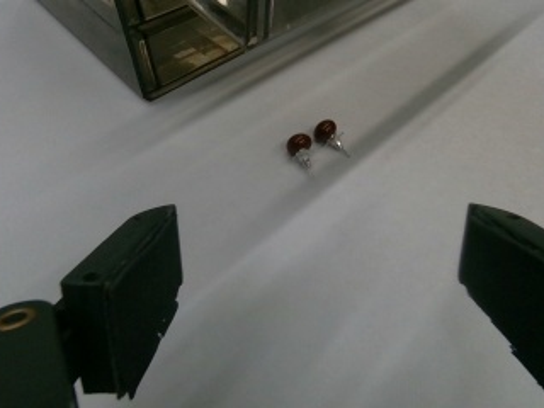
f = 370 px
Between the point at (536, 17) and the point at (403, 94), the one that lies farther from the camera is the point at (536, 17).
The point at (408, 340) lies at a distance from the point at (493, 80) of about 16.6 cm.
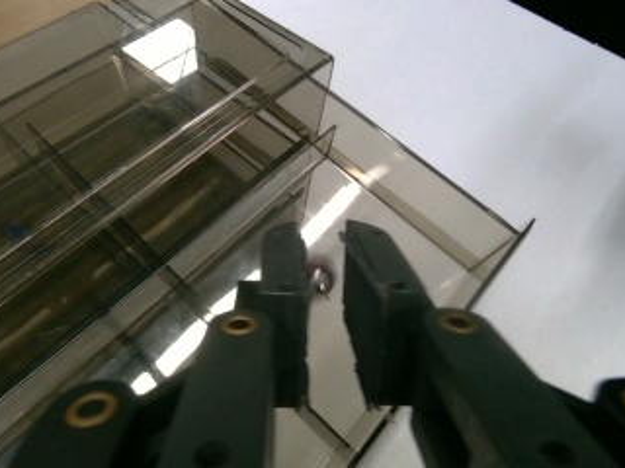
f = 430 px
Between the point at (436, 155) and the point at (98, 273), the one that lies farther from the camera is the point at (436, 155).
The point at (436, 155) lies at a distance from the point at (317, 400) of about 16.1 cm.
